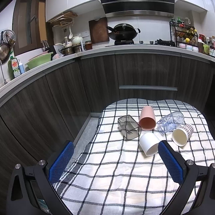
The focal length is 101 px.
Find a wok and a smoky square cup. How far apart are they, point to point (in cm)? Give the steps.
Wok: pixel (123, 33), depth ≈ 75.8 cm
Smoky square cup: pixel (129, 127), depth ≈ 36.9 cm
Difference in the image plane ≈ 82.0 cm
Depth difference = 75.8 - 36.9 = 38.9 cm
Distance = sqrt(difference in the image plane^2 + depth difference^2) = sqrt(82.0^2 + 38.9^2) = 90.8 cm
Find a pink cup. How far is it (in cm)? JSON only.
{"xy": [147, 117], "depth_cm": 38.2}
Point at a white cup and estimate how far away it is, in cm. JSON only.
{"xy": [149, 146], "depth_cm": 28.8}
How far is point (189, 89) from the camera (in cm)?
80.2
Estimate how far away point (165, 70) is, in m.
0.764
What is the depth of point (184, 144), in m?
0.320
